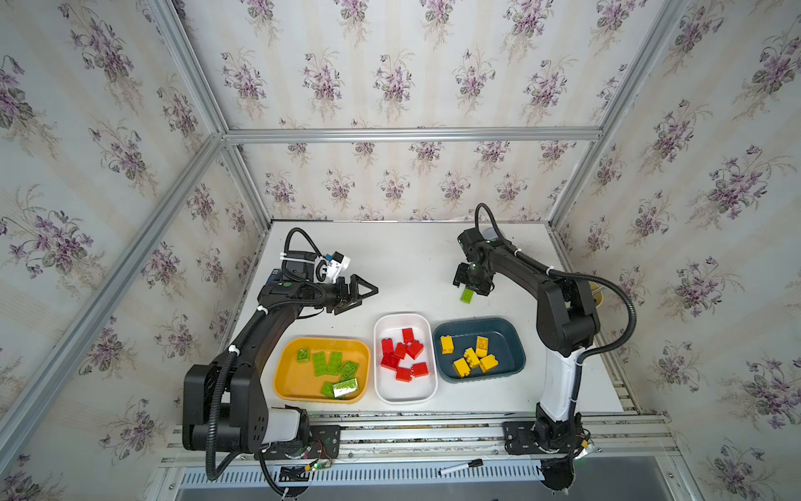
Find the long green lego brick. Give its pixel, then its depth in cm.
(320, 358), 86.6 cm
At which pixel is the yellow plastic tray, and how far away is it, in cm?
(295, 380), 83.3 cm
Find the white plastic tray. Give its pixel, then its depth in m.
(405, 343), 0.899 m
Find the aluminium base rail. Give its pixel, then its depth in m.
(448, 454), 0.733 m
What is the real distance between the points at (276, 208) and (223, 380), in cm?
94.1
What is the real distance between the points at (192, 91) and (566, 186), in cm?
126.5
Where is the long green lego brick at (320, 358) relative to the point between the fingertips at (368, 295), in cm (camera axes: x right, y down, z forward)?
-14.5, 18.8, 6.4
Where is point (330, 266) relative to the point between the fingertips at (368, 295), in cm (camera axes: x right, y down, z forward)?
-9.5, -7.9, -2.4
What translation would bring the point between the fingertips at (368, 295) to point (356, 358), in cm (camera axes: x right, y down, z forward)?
-4.5, 19.0, 7.6
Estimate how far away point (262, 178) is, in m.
1.157
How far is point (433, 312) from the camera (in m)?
0.983
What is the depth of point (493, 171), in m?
1.141
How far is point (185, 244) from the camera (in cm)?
82.3
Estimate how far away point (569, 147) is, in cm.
105.7
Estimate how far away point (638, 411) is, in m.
0.838
